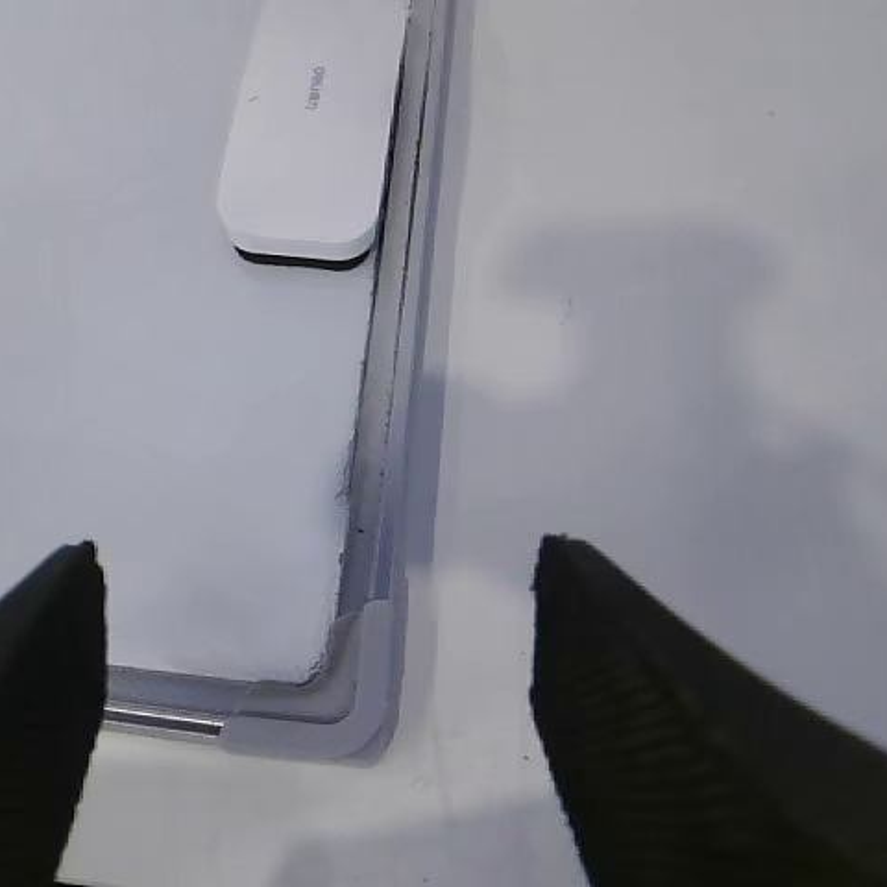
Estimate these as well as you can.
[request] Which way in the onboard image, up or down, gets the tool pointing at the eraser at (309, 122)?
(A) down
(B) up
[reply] B
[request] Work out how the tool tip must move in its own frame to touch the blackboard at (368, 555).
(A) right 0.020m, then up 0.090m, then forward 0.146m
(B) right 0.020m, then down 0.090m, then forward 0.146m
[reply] B
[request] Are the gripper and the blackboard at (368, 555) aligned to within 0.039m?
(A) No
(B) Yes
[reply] A
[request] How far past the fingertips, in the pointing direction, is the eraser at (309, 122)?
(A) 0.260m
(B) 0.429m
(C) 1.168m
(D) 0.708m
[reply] A
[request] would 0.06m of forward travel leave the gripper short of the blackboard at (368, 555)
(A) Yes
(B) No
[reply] A
